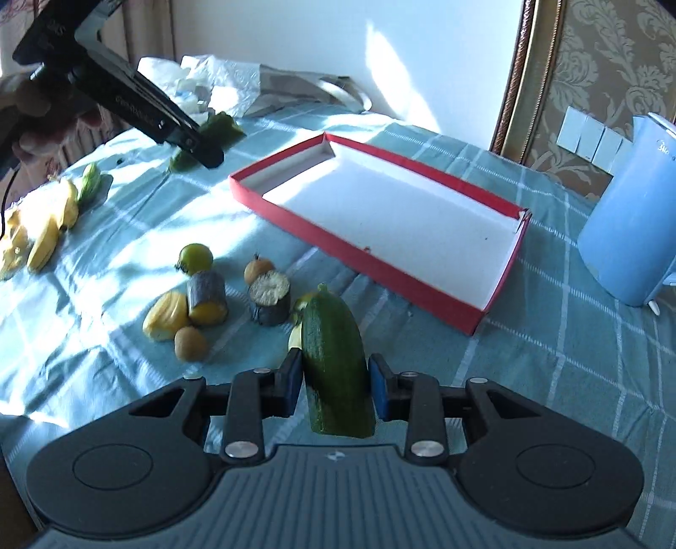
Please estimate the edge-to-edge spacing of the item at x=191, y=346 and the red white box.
About 13.6cm.
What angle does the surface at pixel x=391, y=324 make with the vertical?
About 90°.
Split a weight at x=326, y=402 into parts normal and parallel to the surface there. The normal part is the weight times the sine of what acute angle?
About 52°.
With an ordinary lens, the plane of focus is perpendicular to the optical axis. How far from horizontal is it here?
About 42°.
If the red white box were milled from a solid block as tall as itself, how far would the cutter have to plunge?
About 3.1cm.
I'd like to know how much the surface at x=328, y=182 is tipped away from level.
About 1°.
